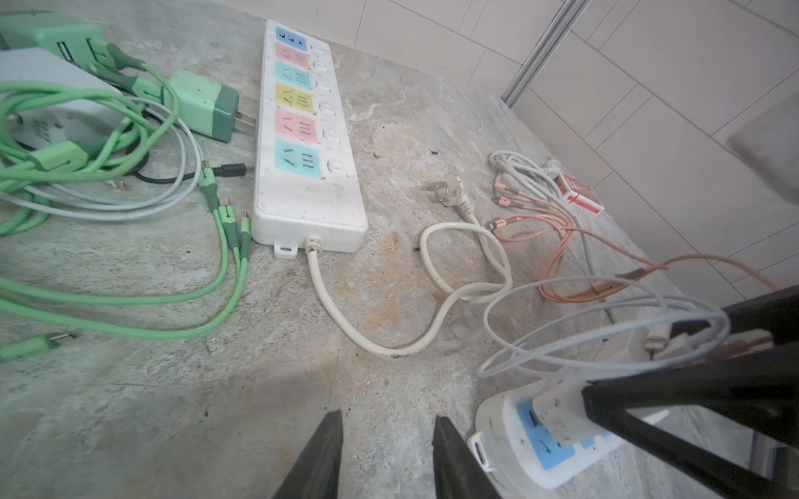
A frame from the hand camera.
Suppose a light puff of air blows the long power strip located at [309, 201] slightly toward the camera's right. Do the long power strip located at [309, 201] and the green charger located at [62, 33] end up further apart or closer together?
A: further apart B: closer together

A

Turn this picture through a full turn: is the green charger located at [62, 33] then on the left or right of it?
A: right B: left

B

